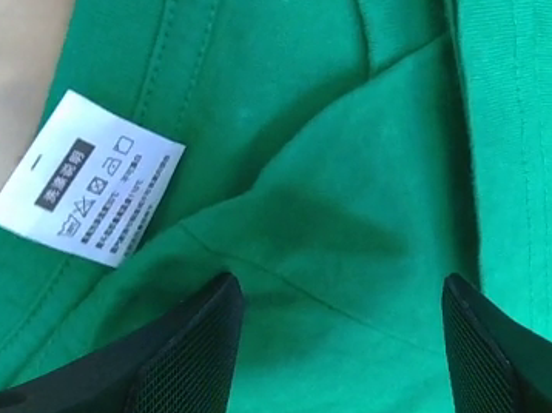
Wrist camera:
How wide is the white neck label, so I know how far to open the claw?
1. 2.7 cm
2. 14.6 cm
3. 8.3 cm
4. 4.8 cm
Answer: 1.
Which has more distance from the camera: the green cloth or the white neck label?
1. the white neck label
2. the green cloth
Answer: 2.
